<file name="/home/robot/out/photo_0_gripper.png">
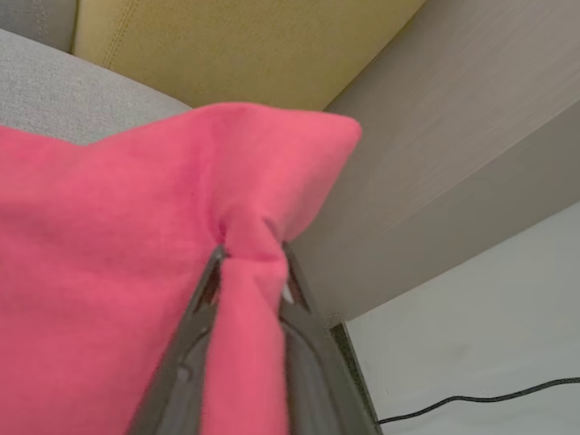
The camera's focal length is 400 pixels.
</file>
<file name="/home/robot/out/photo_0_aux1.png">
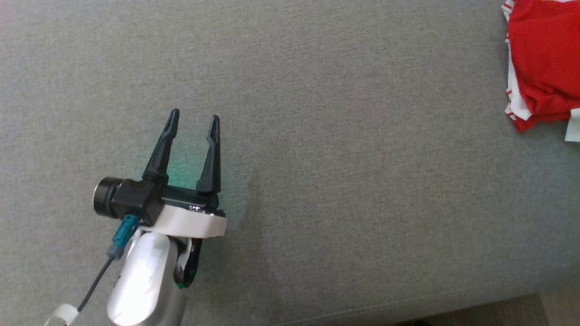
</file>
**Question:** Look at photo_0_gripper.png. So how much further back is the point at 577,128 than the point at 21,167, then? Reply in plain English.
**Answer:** Close to 10 inches.

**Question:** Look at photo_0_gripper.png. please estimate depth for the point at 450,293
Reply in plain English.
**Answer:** Maybe 25 inches.

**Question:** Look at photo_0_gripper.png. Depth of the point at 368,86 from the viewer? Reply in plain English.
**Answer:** It's about 21 inches away.

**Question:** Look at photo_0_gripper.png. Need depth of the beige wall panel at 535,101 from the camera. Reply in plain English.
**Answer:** Somewhere near 15 inches.

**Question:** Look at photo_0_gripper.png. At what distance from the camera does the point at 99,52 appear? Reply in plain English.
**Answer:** 16 inches from the camera.

